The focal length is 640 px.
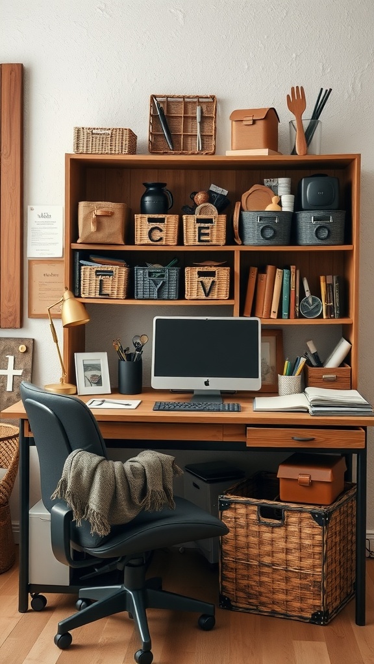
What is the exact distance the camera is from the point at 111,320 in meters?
3.19

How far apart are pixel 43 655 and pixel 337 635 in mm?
1068

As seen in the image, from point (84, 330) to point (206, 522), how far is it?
52.6 inches

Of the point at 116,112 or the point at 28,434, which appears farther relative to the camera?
the point at 116,112

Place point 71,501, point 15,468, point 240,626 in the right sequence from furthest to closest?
point 15,468
point 240,626
point 71,501

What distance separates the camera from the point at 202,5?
3.05m

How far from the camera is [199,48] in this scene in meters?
3.06

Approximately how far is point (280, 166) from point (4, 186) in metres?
1.33

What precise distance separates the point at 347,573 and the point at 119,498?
1.13 metres

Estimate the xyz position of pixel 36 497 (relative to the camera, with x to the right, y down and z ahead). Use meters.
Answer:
(-0.76, 0.83, 3.24)

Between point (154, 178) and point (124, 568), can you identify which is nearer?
point (124, 568)

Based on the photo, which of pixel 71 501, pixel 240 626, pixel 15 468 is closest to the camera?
pixel 71 501

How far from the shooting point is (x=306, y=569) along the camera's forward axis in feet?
8.06

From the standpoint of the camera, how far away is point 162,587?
9.00 feet

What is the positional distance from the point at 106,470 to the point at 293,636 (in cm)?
100

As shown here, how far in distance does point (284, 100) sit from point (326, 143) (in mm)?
282

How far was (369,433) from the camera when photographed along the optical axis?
10.3 ft

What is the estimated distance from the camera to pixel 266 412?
258 cm

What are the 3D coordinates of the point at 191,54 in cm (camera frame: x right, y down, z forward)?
(2, -132, 306)

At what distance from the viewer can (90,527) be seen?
6.92 ft

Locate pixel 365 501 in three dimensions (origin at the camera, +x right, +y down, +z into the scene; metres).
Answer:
(0.69, 0.65, 2.48)

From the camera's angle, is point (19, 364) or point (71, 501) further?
point (19, 364)

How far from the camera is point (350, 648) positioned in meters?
2.30
